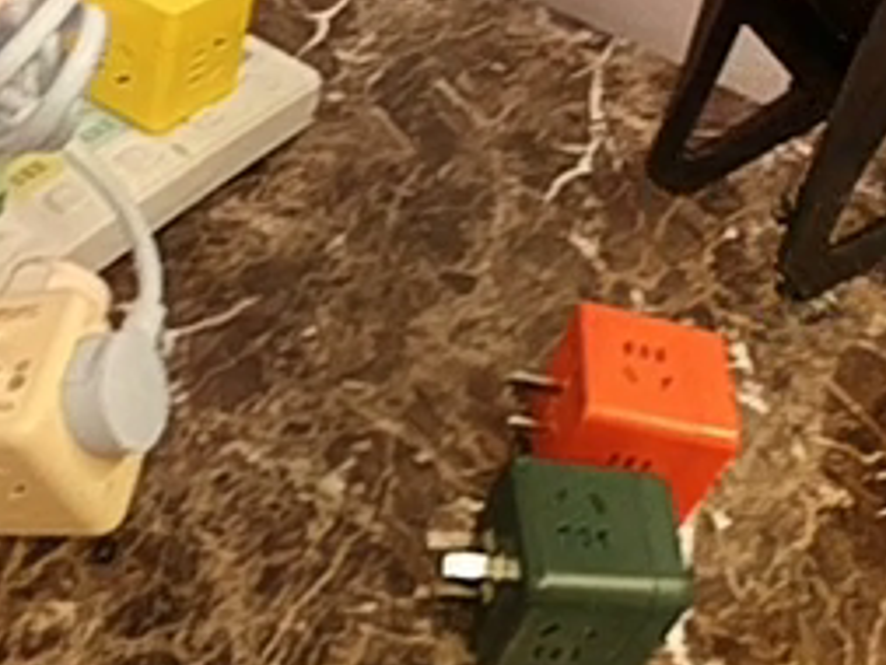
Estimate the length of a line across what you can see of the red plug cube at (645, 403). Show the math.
Actual size ~ 7.7 cm
Endpoints: (550, 360), (738, 445)
Size in the image = sqrt((738 - 550)**2 + (445 - 360)**2) = 206 px
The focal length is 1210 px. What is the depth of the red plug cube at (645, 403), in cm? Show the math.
Distance = focal length * actual size / size in the image = 1210 * 7.7 / 206 = 45.2 cm
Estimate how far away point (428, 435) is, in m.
0.46
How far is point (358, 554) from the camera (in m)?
0.41
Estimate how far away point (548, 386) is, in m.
0.44
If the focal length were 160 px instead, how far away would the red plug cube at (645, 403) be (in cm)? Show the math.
Distance = focal length * actual size / size in the image = 160 * 7.7 / 206 = 6.0 cm
